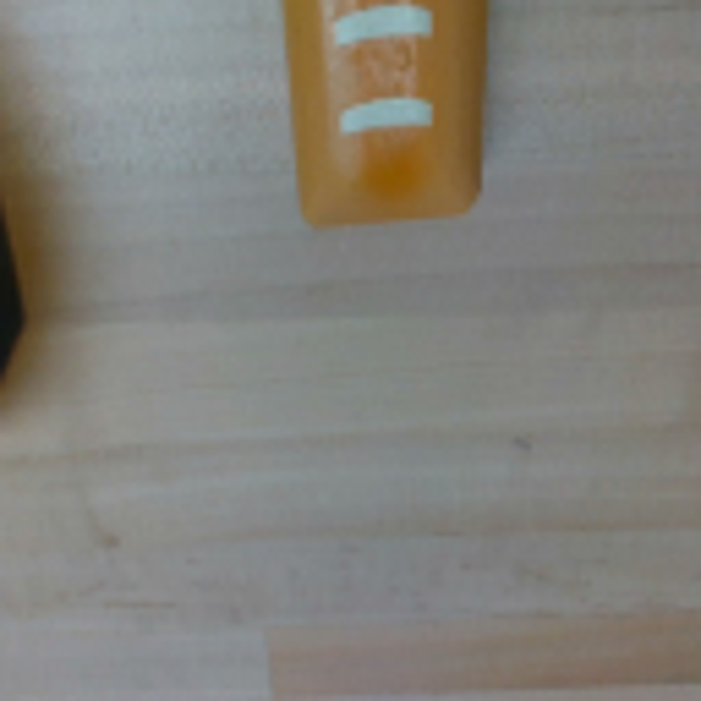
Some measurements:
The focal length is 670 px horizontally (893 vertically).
> The point at [451, 588] and the bread at [391, 106]: which of them is farther from the lens?
(1) the point at [451, 588]
(2) the bread at [391, 106]
1
> How far back from the lens is the point at [221, 90]?
(1) 10.8 centimetres
(2) 17.8 centimetres
2
> Identify the one closer to the camera: the point at [605, 539] or the point at [632, 134].
(1) the point at [605, 539]
(2) the point at [632, 134]
2
> Please estimate how far the bread at [391, 106] lies from the point at [451, 588].
(1) 45.5 centimetres
(2) 15.2 centimetres
(3) 26.3 centimetres
2
> Is the point at [424, 610] at less than 50 centimetres from the camera?
(1) No
(2) Yes
2
> What's the depth to the point at [177, 495]?
(1) 23.5 centimetres
(2) 34.8 centimetres
1
